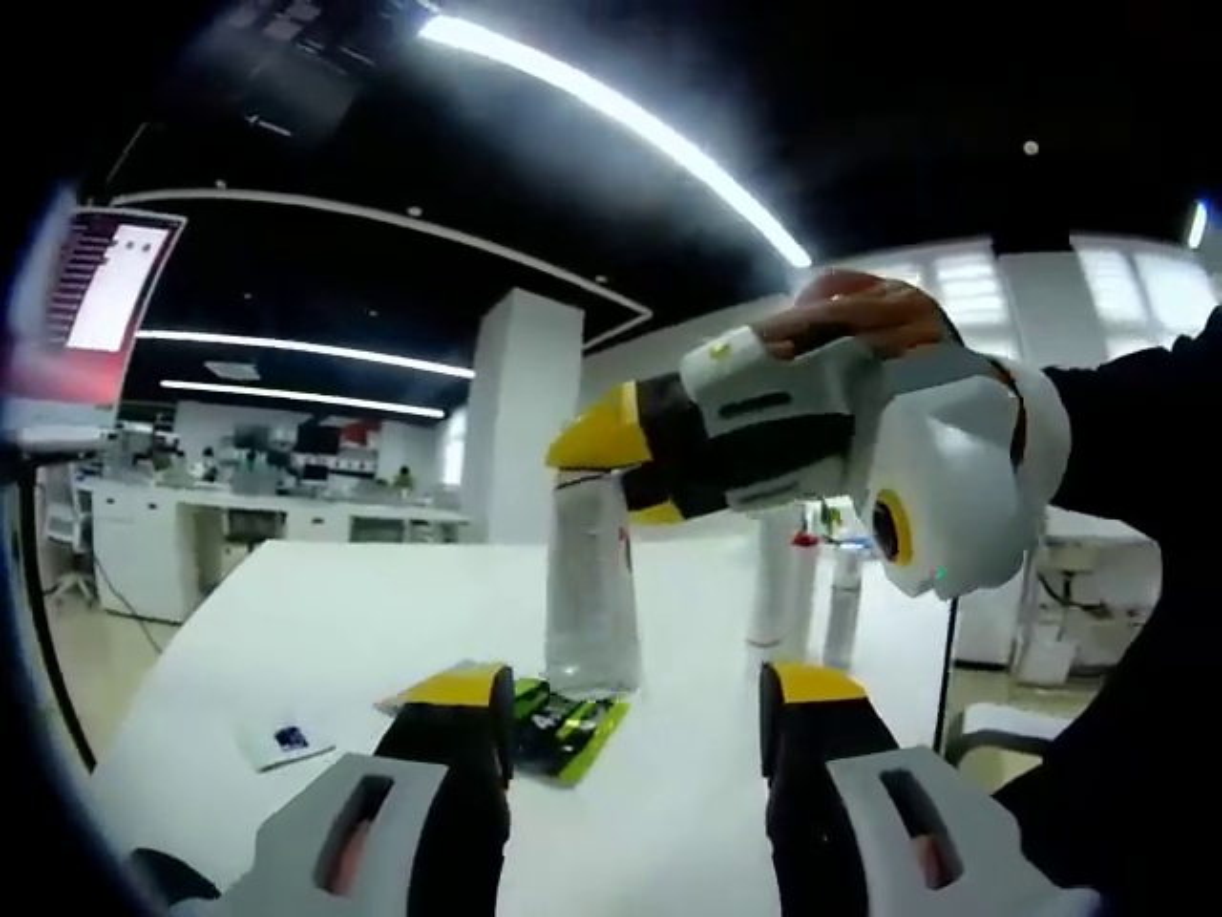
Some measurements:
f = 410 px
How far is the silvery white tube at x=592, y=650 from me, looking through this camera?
It's 12.5 cm away.
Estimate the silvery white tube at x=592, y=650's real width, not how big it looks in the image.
It measures about 2.9 cm.
